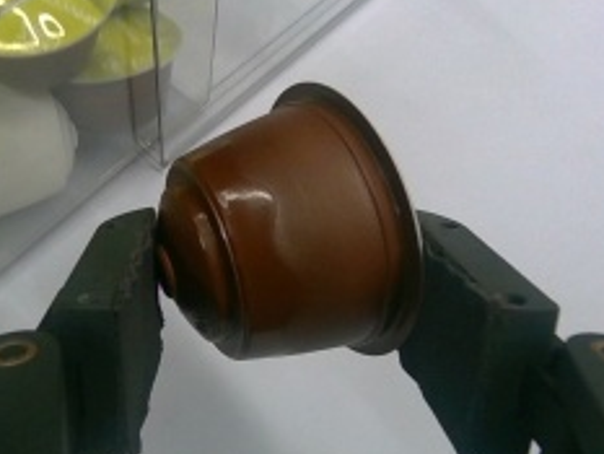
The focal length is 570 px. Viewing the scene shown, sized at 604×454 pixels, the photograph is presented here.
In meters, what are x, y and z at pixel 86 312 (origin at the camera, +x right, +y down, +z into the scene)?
(-0.027, 0.011, 0.067)

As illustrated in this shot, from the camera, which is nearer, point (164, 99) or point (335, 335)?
point (335, 335)

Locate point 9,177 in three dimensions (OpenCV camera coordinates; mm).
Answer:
(-85, -14, 154)

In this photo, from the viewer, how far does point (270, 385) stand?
18.9 cm

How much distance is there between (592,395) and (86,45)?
133 mm

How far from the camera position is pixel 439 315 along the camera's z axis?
8.6 cm

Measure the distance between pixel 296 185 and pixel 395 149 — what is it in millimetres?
160

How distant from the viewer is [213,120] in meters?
0.228

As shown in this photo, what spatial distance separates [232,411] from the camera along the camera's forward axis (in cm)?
18.3

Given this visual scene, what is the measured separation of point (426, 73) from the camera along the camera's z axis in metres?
0.261

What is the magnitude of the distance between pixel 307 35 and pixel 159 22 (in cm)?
10.9

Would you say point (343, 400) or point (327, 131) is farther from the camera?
point (343, 400)

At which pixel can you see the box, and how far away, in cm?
(190, 37), 18.4 cm

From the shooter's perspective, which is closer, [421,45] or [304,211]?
[304,211]

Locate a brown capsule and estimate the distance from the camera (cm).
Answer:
[289,227], 8.4 cm

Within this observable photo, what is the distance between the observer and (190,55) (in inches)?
7.52

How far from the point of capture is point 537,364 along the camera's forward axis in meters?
0.076

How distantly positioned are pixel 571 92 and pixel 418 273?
22.1 centimetres

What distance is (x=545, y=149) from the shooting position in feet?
0.834
